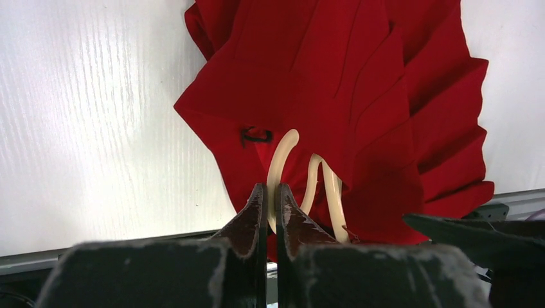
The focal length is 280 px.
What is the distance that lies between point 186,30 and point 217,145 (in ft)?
0.345

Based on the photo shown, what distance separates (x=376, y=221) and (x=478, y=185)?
23.0 centimetres

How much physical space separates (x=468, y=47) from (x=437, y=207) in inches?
8.57

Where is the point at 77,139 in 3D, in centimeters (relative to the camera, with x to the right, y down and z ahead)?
(-17.2, -1.3, 23.7)

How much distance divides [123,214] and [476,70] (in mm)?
442

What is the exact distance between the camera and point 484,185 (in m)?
0.406

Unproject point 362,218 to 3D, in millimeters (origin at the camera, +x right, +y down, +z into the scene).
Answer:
(89, 67, 291)

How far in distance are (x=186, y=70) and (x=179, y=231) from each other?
16.8 cm

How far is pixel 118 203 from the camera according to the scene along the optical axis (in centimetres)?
26.5

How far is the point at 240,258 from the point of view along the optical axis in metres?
0.040

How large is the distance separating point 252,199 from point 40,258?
26.4cm

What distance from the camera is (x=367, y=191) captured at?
11.97 inches

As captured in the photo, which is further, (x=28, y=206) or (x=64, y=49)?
(x=28, y=206)

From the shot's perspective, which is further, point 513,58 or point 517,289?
point 513,58

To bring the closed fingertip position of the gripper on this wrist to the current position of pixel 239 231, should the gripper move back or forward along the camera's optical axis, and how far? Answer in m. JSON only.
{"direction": "back", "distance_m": 0.065}

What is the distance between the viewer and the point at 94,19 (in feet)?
0.705

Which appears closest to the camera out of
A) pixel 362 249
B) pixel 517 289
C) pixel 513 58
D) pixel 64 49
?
pixel 362 249

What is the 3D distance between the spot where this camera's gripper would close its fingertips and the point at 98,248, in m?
0.117

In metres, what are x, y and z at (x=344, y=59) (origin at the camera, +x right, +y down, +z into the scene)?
(0.056, -0.080, 0.232)

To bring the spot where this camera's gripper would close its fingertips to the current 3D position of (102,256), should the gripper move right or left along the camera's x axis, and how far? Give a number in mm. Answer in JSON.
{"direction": "left", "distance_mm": 19}

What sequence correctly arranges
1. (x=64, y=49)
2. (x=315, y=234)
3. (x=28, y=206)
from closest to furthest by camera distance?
1. (x=315, y=234)
2. (x=64, y=49)
3. (x=28, y=206)

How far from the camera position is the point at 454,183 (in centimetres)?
39.9

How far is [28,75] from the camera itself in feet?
0.696

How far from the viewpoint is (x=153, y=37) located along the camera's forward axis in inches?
9.14

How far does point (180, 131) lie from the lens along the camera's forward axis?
0.264 m

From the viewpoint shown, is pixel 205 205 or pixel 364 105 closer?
pixel 364 105

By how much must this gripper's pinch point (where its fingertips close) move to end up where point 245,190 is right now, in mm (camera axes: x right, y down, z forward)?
(-30, 18, 141)
